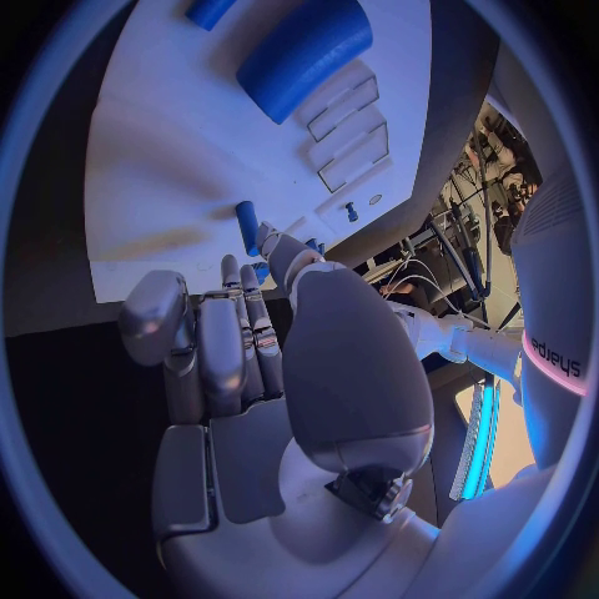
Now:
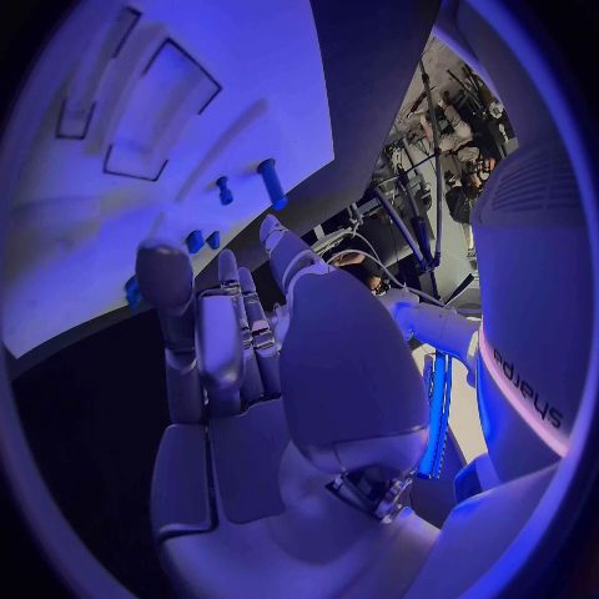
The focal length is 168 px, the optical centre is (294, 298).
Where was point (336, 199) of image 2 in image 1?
[400, 229]
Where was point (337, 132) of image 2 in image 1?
[417, 178]
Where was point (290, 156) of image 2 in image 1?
[388, 194]
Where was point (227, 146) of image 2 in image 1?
[363, 181]
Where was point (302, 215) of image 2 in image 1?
[373, 242]
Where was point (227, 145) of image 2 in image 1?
[364, 181]
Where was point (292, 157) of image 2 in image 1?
[388, 195]
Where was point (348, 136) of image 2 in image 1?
[423, 180]
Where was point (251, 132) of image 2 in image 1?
[378, 176]
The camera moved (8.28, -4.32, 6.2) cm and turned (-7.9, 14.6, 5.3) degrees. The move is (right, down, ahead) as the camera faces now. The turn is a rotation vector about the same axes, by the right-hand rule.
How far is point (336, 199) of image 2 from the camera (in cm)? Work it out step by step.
In image 1: (400, 229)
Lens distortion: too large to triangulate
Depth ≈ 45.4 cm
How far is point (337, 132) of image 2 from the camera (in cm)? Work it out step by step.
In image 1: (417, 178)
Lens distortion: too large to triangulate
Depth ≈ 17.5 cm
